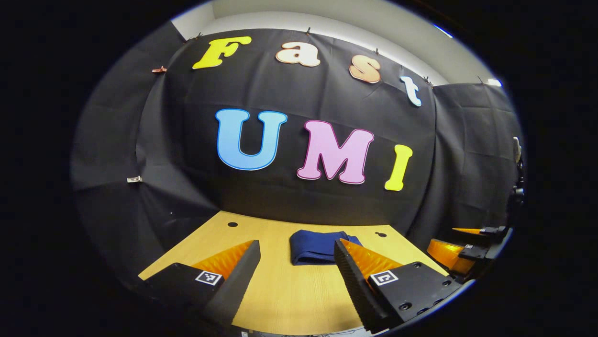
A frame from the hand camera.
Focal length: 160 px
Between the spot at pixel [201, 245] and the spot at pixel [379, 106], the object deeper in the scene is the spot at pixel [379, 106].
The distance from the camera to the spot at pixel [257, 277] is 38.4 centimetres.
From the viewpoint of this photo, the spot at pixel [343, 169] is 75.8 centimetres away.
